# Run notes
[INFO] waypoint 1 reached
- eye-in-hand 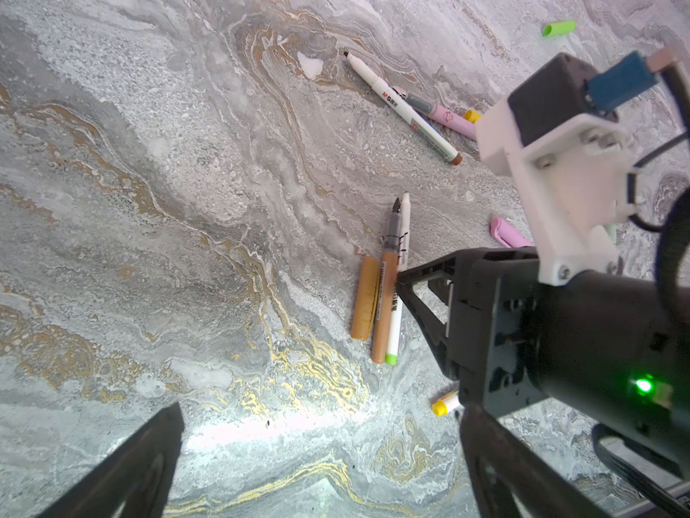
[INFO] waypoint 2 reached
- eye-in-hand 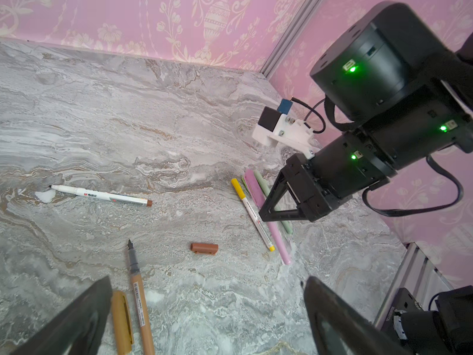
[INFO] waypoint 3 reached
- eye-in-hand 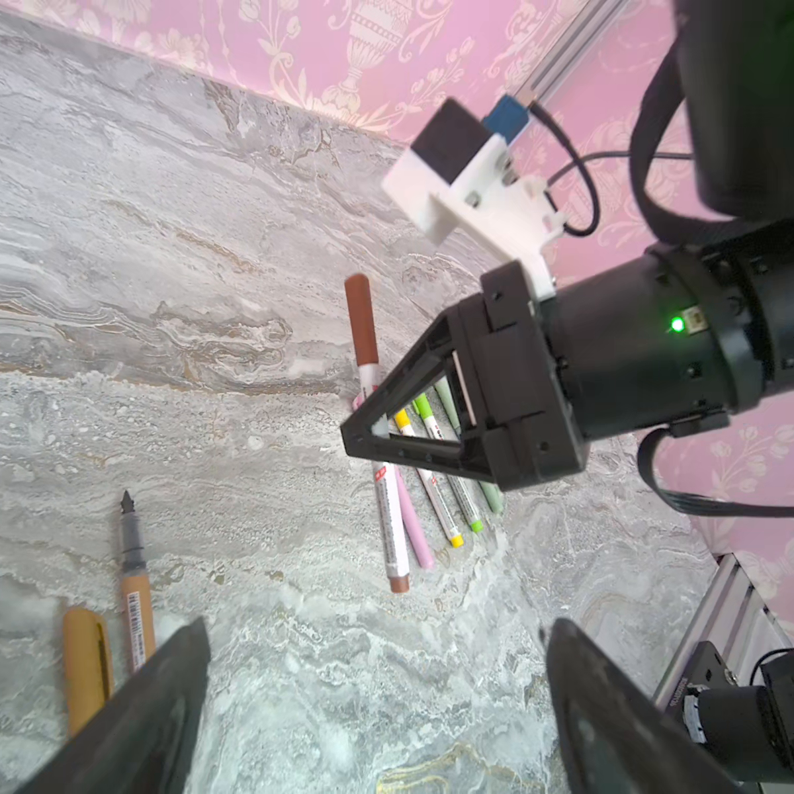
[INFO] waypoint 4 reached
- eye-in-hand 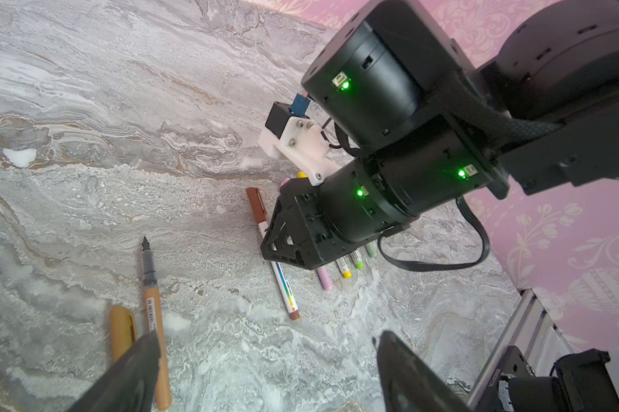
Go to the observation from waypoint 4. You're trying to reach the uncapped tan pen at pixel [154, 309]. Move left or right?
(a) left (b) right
(a) left

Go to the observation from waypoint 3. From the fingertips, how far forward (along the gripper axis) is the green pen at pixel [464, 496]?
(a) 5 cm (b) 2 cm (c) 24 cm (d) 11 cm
(c) 24 cm

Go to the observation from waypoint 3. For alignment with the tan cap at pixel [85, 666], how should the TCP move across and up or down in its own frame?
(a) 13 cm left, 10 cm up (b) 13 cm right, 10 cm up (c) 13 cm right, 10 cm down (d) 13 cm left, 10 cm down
(d) 13 cm left, 10 cm down

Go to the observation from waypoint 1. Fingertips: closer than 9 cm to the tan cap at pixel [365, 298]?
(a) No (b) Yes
(a) No

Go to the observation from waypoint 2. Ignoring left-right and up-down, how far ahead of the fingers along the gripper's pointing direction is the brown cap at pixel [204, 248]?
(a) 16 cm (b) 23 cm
(a) 16 cm

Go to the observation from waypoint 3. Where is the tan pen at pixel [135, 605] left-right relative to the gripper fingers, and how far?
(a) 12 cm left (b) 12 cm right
(a) 12 cm left

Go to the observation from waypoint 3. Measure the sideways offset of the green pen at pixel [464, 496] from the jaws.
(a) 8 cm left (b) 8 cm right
(b) 8 cm right

